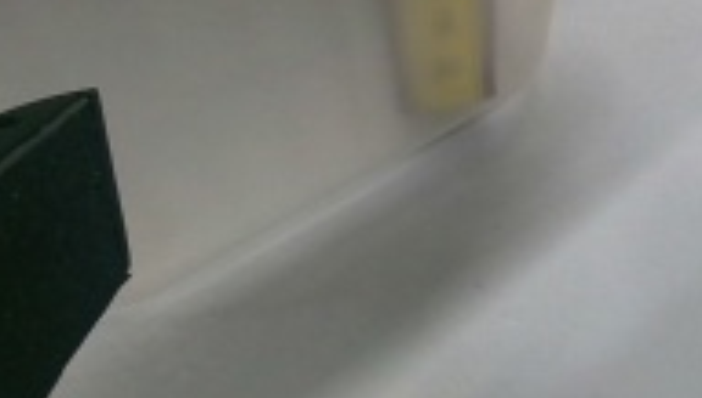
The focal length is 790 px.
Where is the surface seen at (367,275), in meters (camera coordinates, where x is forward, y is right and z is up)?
(0.171, 0.004, -0.016)

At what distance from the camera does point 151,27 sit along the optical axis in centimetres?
12.2

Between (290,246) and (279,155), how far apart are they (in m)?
0.027

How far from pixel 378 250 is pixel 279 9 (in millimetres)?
63

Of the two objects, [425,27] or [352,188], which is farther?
[352,188]

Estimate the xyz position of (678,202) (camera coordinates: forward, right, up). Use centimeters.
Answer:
(16.7, 7.2, -0.1)

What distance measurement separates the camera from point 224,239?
0.173 m

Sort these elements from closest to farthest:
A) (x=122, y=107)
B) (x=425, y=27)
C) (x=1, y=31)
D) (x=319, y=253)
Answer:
(x=1, y=31) → (x=122, y=107) → (x=425, y=27) → (x=319, y=253)

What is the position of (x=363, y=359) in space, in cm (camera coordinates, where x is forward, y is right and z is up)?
(16.0, 0.3, -3.2)

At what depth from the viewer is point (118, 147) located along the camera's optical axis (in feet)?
0.455

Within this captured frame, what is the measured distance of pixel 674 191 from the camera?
6.64 inches

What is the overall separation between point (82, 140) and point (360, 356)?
89mm

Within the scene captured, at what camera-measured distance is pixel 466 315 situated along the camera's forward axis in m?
0.161

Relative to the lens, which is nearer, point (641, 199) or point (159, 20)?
point (159, 20)

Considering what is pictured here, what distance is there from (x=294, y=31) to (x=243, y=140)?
25 mm

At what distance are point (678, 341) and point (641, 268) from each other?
17mm

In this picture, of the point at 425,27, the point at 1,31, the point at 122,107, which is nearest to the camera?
the point at 1,31

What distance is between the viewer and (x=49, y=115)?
0.269 feet

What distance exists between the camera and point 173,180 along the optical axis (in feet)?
0.497

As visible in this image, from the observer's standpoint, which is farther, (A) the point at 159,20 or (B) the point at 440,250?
(B) the point at 440,250

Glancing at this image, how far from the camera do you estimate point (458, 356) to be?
15.6cm

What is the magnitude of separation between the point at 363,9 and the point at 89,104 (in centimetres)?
6.7

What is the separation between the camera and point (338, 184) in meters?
0.178
